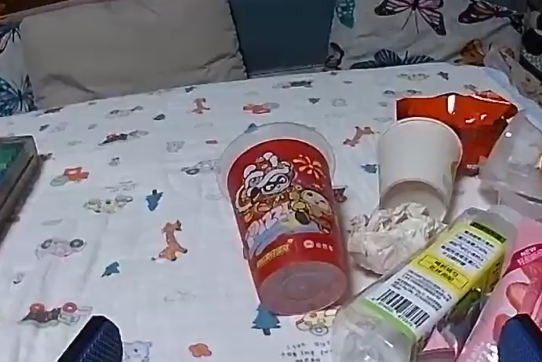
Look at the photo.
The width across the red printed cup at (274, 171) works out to 64 mm.
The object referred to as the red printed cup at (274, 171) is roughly 135 mm long.
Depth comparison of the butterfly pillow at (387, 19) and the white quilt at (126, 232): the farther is the butterfly pillow.
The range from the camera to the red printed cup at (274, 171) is 321 mm.
